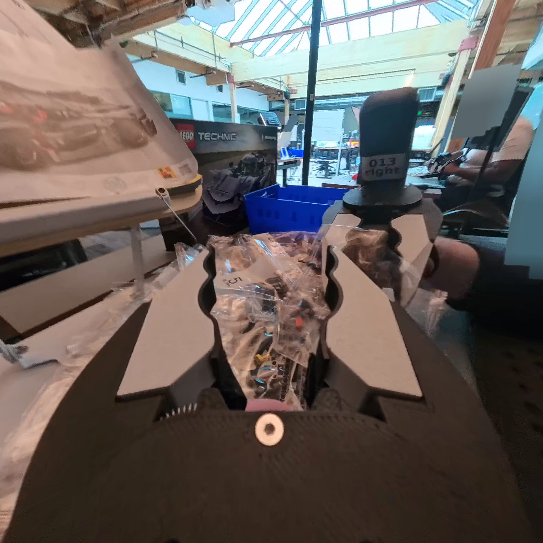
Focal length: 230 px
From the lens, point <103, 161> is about 9.0 inches away.
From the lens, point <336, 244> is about 7.2 inches away.
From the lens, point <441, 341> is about 11.6 inches away.
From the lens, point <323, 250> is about 7.6 inches away.
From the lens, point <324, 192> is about 27.3 inches away.
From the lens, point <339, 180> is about 72.9 inches away.
